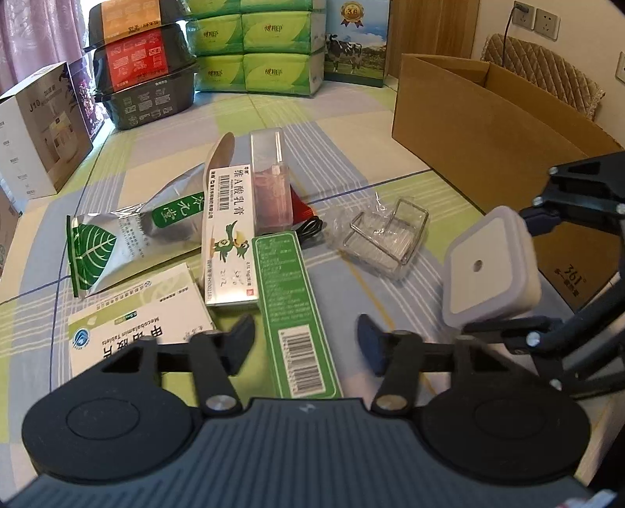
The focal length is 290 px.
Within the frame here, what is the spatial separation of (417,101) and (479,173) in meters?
0.12

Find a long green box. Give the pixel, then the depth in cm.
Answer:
(293, 308), 15.3 cm

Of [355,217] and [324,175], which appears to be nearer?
[355,217]

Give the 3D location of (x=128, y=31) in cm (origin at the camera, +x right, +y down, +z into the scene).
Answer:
(-28.6, -34.7, 30.0)

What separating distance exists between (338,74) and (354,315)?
528 millimetres

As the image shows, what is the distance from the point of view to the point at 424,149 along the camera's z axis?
1.097 feet

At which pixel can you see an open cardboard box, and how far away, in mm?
(488, 129), 231 mm

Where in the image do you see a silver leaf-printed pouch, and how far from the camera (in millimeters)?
[129,234], 218 millimeters

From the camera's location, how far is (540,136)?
178mm

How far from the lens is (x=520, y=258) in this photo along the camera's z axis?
119mm

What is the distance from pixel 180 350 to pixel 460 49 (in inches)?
43.19

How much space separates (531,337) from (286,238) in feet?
0.51

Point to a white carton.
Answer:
(35,132)

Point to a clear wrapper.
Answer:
(383, 238)

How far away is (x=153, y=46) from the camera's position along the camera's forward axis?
1.130ft

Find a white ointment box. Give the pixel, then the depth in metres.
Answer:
[231,234], 0.215 metres

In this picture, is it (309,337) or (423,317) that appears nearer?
(309,337)

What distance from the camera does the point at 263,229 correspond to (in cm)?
22.4

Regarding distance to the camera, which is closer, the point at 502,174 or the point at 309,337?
the point at 309,337

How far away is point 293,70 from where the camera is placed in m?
0.44

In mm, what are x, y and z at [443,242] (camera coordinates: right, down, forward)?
(130, -5, 257)

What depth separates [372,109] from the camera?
451 mm

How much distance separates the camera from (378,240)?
10.07 inches
